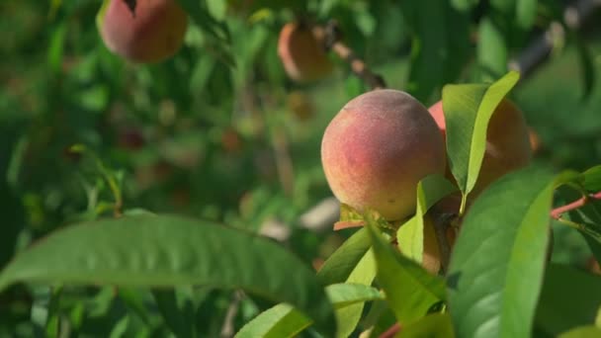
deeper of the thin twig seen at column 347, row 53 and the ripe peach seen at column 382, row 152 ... the thin twig
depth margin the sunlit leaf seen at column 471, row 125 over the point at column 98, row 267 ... 145 millimetres
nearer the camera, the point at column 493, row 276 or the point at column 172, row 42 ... the point at column 493, row 276
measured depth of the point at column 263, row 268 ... 453 millimetres
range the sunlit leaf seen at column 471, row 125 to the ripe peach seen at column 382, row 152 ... 47 millimetres
